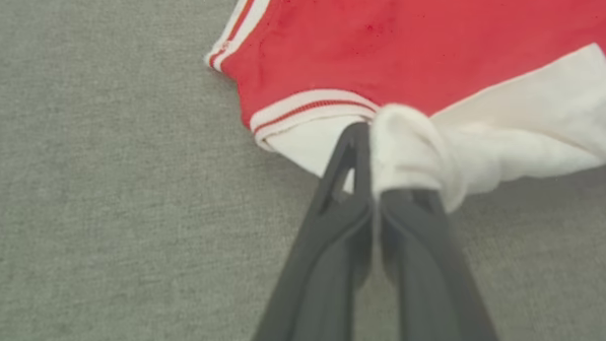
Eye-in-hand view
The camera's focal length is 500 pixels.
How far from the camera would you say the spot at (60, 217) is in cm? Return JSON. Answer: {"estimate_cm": 21.0}
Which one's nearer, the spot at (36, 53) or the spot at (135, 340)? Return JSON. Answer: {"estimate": "spot at (135, 340)"}
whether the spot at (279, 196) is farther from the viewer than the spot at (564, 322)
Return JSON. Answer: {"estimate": true}
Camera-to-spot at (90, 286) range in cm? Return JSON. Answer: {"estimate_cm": 19.5}
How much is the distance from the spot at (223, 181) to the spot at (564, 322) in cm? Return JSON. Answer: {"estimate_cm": 14.3}
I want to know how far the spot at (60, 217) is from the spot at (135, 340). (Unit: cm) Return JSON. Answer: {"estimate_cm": 6.0}
